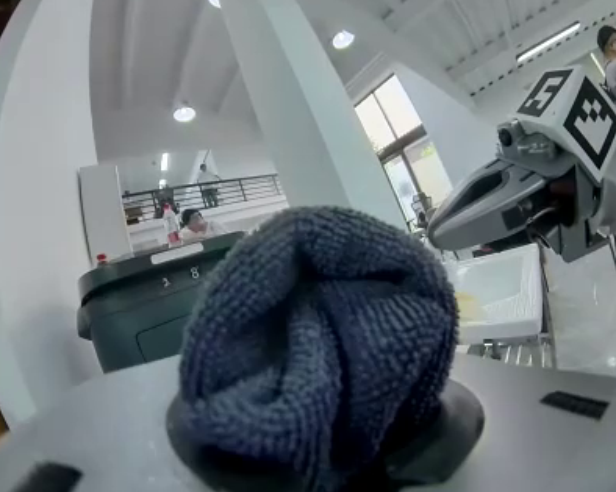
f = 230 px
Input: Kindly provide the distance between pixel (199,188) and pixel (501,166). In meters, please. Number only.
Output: 6.04
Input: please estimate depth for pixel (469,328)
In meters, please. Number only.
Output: 0.64
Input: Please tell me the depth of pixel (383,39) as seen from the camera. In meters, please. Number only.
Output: 1.56
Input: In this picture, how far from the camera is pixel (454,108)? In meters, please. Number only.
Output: 3.95
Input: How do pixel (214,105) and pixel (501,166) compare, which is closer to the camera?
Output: pixel (501,166)
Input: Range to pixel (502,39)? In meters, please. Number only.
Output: 1.93
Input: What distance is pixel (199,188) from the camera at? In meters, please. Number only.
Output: 5.35
